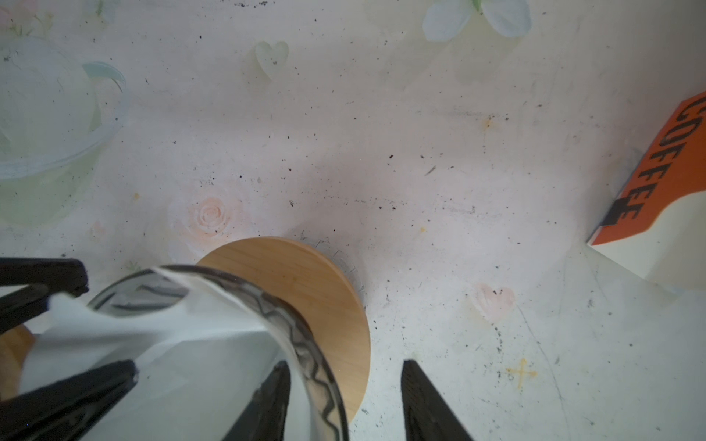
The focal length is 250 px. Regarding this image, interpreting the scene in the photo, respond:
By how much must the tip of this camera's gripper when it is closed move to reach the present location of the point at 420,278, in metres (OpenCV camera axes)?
(0.070, -0.011, 0.137)

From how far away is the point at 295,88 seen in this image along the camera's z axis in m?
0.24

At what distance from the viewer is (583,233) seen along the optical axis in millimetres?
211

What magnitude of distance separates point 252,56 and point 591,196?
0.33m

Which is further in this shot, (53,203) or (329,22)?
(53,203)

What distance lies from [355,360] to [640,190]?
24.2 centimetres

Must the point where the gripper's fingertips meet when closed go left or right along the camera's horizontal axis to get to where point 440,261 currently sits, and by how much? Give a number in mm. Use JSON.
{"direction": "right", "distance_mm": 88}

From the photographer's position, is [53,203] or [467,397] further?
[53,203]

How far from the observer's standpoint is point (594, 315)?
214 millimetres

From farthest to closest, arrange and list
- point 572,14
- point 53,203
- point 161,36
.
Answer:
1. point 53,203
2. point 161,36
3. point 572,14

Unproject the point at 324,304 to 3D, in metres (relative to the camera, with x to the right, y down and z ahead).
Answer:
(-0.011, 0.036, 0.132)

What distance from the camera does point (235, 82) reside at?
244 millimetres

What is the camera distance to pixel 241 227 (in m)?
0.25

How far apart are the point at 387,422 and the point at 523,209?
226 millimetres

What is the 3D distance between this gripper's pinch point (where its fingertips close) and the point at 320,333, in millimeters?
41

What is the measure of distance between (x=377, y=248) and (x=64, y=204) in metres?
0.35

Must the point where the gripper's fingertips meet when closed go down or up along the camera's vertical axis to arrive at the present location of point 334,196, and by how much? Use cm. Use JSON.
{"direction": "up", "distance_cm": 8.3}

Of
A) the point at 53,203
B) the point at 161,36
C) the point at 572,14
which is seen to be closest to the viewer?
the point at 572,14

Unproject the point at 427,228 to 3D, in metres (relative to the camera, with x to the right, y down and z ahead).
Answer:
(0.075, -0.004, 0.228)

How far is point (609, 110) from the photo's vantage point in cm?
20.4

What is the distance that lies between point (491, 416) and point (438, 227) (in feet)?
0.56

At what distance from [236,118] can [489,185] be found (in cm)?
24.7

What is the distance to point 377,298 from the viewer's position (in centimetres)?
23.7

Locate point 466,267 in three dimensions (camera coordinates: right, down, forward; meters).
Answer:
(0.110, 0.030, 0.225)

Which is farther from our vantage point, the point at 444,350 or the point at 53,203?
the point at 53,203

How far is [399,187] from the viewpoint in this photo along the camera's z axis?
0.23 m

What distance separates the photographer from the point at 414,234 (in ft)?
0.75
